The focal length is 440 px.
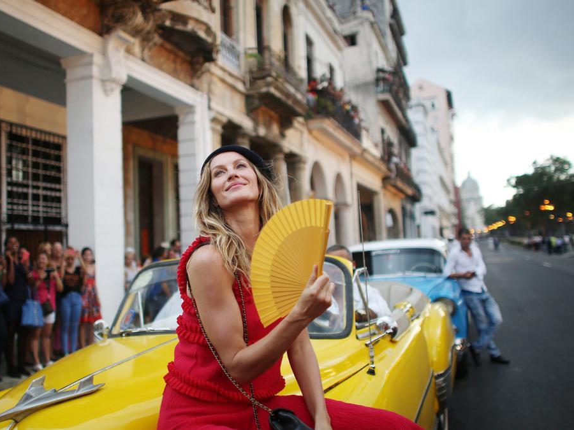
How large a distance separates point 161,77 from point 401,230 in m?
27.0

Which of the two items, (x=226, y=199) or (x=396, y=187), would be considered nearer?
(x=226, y=199)

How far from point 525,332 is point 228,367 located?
7.97 m

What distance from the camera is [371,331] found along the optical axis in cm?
274

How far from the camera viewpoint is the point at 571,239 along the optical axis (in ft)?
163

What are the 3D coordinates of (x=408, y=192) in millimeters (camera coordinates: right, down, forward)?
(9465, -1752, 35212)

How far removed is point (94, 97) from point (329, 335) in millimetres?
6140

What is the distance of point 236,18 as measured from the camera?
11.8m

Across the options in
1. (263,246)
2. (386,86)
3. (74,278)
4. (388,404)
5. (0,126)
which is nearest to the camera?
(263,246)

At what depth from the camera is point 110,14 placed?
23.7ft

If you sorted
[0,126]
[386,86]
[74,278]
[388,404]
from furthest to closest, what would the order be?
[386,86] → [0,126] → [74,278] → [388,404]

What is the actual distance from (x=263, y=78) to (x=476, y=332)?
7.88 meters

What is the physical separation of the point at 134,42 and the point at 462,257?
6.56 m

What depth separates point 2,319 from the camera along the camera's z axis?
5.40 metres

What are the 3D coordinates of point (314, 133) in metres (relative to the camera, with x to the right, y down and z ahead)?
(0.97, -2.98, 16.10)

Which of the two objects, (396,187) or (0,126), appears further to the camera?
(396,187)

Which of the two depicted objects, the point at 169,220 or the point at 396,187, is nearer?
the point at 169,220

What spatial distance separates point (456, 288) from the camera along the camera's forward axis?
20.9 ft

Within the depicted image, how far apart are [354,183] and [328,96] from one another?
19.1ft

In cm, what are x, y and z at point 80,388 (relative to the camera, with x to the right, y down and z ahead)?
(-97, 81, 198)

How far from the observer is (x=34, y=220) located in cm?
881

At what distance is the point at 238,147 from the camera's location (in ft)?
5.48

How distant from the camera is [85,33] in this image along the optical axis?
273 inches
